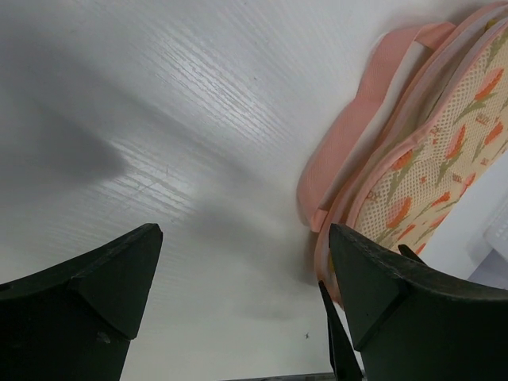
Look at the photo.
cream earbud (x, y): No cream earbud in this image
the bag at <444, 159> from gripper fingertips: 19.8 cm
